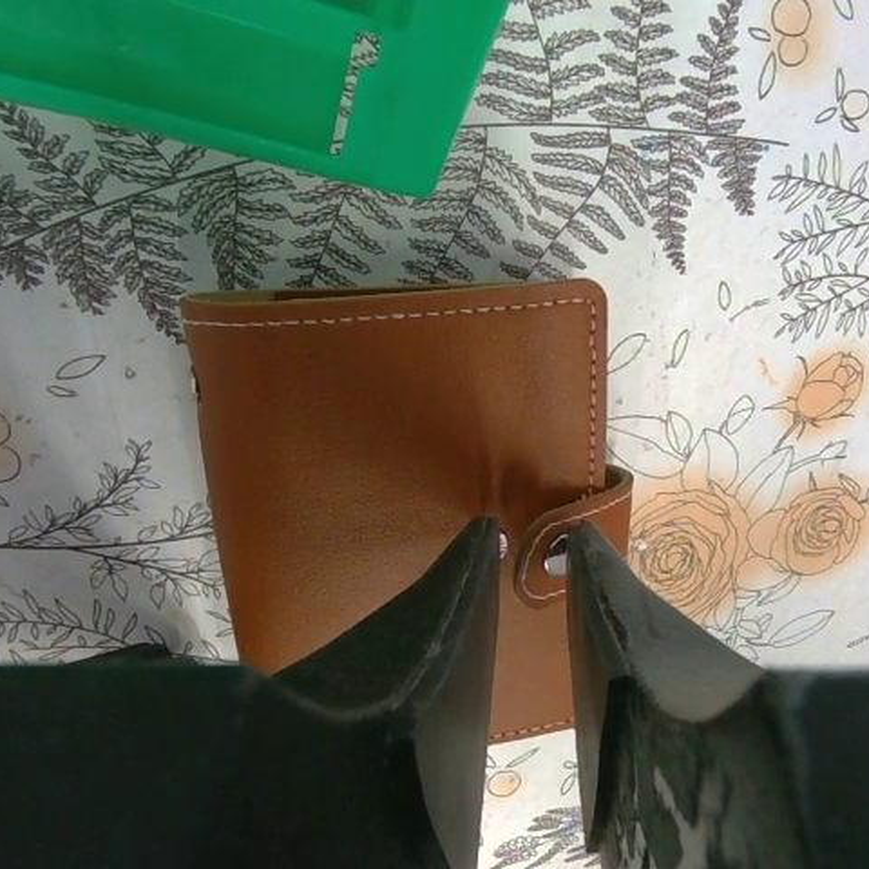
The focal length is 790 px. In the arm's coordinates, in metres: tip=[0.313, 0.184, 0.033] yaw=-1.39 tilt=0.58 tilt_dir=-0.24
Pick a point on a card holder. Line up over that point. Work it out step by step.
Card holder: at (377, 453)
Going straight down, the gripper lands at: (524, 524)
Gap right in the picture: about -0.028 m
Gap up in the picture: about 0.016 m
Picture right, in the arm's axes = (cos(yaw), sin(yaw)) = (cos(-1.39), sin(-1.39)) = (0.180, -0.984)
Picture up, in the arm's axes = (-sin(yaw), cos(yaw)) = (0.984, 0.180)
Move = gap right * picture right + gap up * picture up = -0.028 * (0.180, -0.984) + 0.016 * (0.984, 0.180) = (0.011, 0.030) m
New position = tip + move = (0.313, 0.184) + (0.011, 0.030) = (0.324, 0.214) m
Distance to move = sqrt(0.011^2 + 0.030^2) = 0.032 m
Lined up before the move (within 0.02 m)? 0.032 >= 0.02, so no
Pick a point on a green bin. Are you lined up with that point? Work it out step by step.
Green bin: at (232, 66)
Going straight down, the gripper lands at: (524, 524)
Gap right in the picture: about -0.042 m
Gap up in the picture: about 0.080 m
Picture right, in the arm's axes = (cos(yaw), sin(yaw)) = (cos(-1.39), sin(-1.39)) = (0.180, -0.984)
Picture up, in the arm's axes = (-sin(yaw), cos(yaw)) = (0.984, 0.180)
Move = gap right * picture right + gap up * picture up = -0.042 * (0.180, -0.984) + 0.080 * (0.984, 0.180) = (0.071, 0.056) m
New position = tip + move = (0.313, 0.184) + (0.071, 0.056) = (0.384, 0.240) m
Distance to move = sqrt(0.071^2 + 0.056^2) = 0.090 m
Lined up (within 0.02 m)? 0.090 >= 0.02, so no
